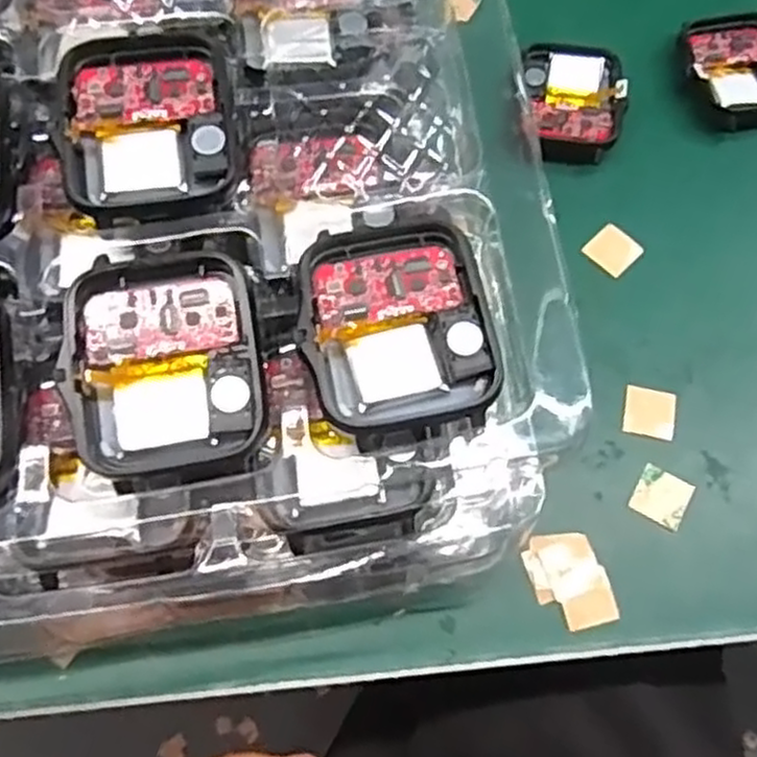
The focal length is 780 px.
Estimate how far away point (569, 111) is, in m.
0.275
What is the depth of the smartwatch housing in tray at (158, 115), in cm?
17.7
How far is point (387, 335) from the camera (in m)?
0.159
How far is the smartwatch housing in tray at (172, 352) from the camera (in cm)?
15.9
